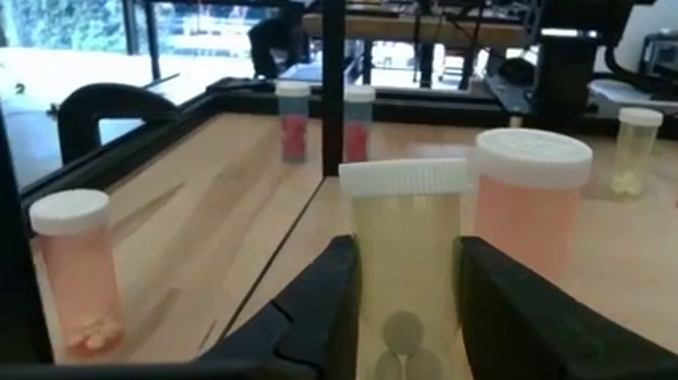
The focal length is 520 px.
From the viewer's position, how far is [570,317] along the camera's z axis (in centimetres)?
7.0

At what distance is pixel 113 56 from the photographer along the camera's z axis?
3627 mm

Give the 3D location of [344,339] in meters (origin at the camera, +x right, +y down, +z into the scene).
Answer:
(0.001, 0.023, 0.079)

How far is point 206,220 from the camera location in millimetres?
310

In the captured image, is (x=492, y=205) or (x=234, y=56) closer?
(x=492, y=205)

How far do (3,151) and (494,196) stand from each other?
0.325 ft

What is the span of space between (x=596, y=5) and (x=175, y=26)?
3.403m

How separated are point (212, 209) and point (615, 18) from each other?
0.394 meters

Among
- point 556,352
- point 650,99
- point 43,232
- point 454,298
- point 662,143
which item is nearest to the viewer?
point 556,352

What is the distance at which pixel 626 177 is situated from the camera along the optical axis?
0.358 meters

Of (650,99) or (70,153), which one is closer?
(70,153)

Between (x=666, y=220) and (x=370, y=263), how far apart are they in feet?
0.980

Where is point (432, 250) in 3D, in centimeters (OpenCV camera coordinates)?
(1.9, 1.2, 10.3)

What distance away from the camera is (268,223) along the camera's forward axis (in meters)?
0.312

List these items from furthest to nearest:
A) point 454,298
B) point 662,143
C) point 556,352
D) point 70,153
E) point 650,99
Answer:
point 650,99
point 662,143
point 70,153
point 454,298
point 556,352

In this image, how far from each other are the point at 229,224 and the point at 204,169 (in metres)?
0.093

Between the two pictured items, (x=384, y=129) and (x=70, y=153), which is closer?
(x=70, y=153)

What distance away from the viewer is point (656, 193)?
365 millimetres

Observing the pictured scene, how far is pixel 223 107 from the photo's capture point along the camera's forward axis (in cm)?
53.0

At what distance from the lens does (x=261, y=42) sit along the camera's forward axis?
3.142m

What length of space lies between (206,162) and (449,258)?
319mm

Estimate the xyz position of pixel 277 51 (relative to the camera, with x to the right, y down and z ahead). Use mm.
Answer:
(-376, -855, 3173)

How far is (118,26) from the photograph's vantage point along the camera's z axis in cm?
351.3
